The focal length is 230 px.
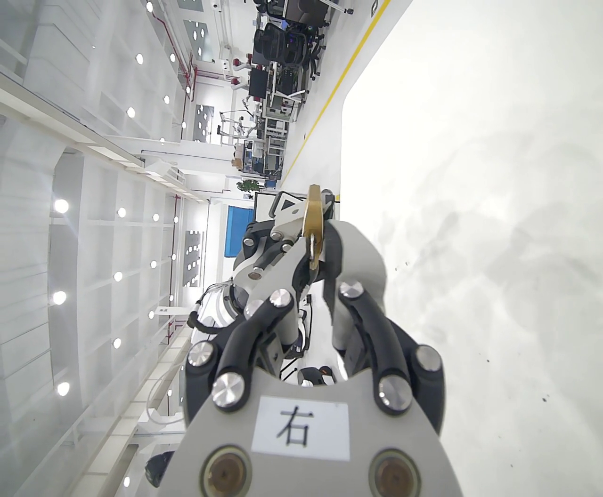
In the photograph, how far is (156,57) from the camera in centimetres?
474.3

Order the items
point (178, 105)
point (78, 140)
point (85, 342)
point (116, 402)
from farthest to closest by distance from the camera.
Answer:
point (178, 105) > point (116, 402) > point (85, 342) > point (78, 140)

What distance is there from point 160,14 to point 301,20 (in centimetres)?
384.6

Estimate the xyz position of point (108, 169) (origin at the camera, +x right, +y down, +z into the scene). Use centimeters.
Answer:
(-361.2, -123.0, 377.0)

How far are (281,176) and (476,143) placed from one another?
21.721 ft

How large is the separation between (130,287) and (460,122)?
5.95 meters

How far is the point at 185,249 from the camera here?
20.338ft

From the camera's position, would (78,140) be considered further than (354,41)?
Yes

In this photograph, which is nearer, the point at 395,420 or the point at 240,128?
the point at 395,420

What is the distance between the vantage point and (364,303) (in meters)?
0.08

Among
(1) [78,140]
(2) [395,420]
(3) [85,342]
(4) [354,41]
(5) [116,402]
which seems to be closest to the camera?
(2) [395,420]

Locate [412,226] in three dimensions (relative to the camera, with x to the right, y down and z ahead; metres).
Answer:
(0.127, -0.013, 0.268)

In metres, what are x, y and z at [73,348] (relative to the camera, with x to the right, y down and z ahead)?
(-3.676, 1.747, 3.091)

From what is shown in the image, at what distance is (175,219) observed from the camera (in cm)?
610.3

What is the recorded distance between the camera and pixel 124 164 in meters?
4.14

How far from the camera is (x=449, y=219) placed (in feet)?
0.71

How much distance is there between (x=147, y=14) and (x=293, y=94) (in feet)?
11.79

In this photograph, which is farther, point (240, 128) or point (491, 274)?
point (240, 128)

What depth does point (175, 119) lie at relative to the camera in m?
5.90

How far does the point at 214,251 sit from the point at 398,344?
6.95m

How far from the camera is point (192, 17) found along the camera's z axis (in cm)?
506.8

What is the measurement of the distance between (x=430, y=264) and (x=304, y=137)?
4.74 meters

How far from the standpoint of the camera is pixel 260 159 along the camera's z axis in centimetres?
619.0
